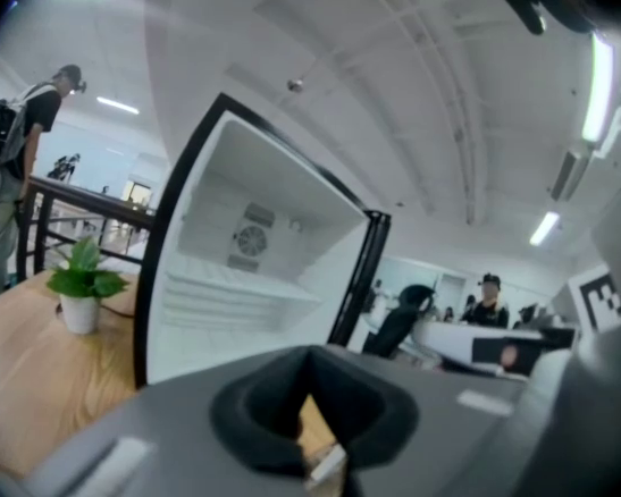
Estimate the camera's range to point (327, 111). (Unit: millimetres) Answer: Approx. 2414 millimetres
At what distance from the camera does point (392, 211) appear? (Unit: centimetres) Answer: Approx. 468.8 centimetres
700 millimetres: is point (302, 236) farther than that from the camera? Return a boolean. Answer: False
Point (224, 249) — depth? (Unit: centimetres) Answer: Approx. 40.0 centimetres
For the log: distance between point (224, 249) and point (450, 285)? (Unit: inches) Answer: Approx. 190.3 inches
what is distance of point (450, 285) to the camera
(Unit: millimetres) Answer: Approx. 3465 millimetres
